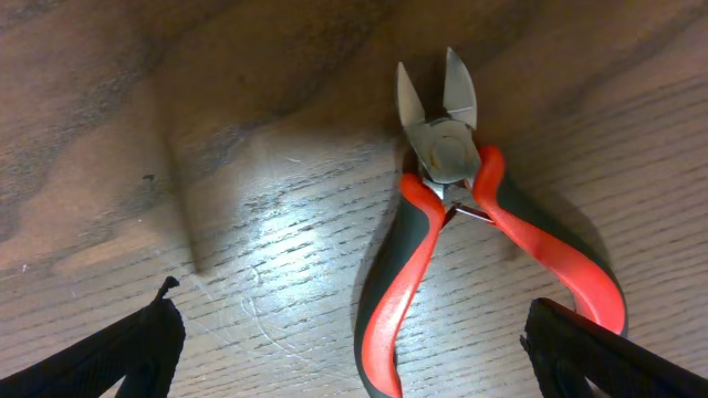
sideways alignment to the pliers @ (454,165):
right 0.9 in
the pliers @ (454,165) forward offset from the jaw tips along the tool axis:
0.3 in
